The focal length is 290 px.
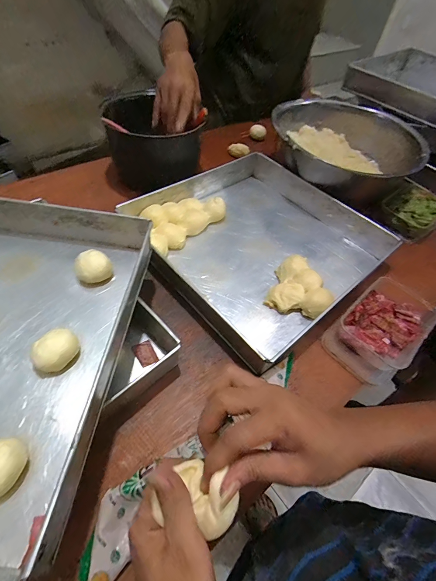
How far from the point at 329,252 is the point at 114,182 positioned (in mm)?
542

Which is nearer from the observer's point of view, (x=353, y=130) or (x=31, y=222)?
(x=31, y=222)

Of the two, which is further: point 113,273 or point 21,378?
point 113,273

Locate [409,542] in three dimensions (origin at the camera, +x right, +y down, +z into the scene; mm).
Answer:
(160, 211, 245)

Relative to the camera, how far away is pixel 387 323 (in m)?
0.518

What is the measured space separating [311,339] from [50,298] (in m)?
0.417

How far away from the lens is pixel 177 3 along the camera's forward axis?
0.852m

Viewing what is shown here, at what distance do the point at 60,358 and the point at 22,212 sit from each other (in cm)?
26.4

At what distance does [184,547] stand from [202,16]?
1168 mm

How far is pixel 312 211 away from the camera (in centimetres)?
71.2

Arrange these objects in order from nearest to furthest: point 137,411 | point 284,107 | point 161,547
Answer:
1. point 161,547
2. point 137,411
3. point 284,107

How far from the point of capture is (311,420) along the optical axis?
0.696 ft

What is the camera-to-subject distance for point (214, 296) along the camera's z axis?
531mm

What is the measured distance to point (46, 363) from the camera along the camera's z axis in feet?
1.106

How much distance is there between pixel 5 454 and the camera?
10.78 inches

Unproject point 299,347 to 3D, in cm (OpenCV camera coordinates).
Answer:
(13.6, 9.6, 49.0)

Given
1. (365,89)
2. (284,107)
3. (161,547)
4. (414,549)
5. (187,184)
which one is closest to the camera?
(161,547)

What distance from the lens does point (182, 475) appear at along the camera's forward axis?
0.688ft

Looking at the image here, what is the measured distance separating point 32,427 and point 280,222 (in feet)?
1.987

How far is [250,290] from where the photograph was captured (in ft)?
1.835

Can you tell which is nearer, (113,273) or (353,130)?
(113,273)

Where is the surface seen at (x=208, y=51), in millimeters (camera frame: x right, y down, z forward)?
(-30, -754, 924)

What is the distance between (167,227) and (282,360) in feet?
1.129
